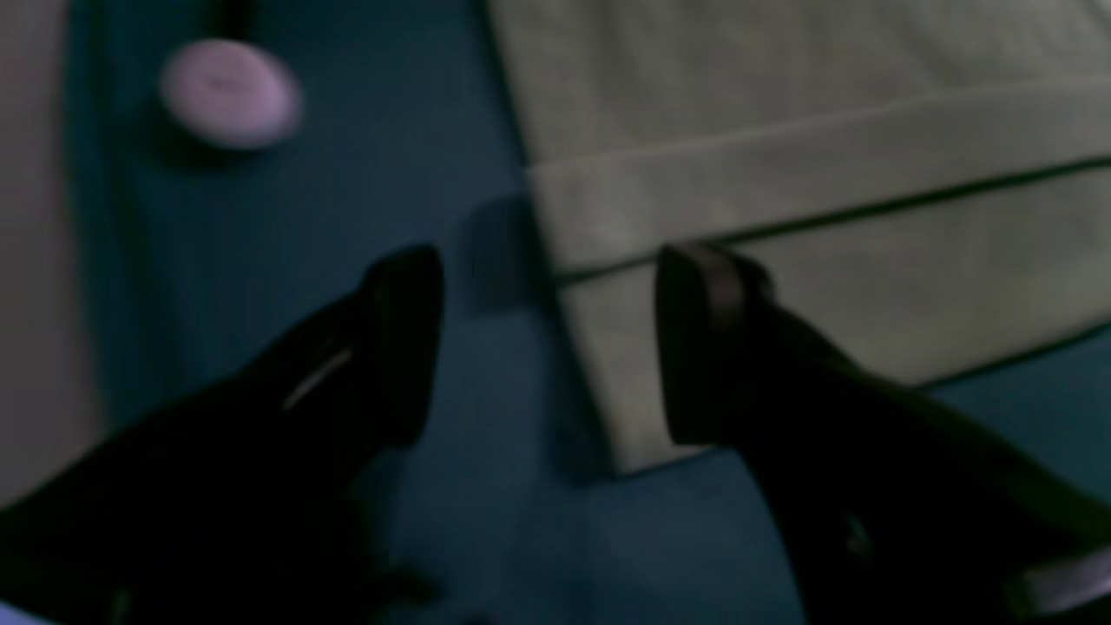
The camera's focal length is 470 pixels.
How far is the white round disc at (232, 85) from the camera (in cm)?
15.8
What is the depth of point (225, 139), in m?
0.16
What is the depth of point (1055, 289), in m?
0.19
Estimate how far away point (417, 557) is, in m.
0.16
